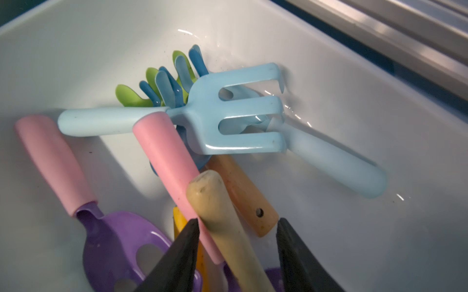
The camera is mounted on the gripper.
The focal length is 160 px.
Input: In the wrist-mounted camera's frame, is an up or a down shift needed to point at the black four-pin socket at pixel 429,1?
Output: I don't see the black four-pin socket anywhere in the frame.
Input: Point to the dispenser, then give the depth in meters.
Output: This photo doesn't show any dispenser.
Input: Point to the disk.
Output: The camera can't see the disk from here.
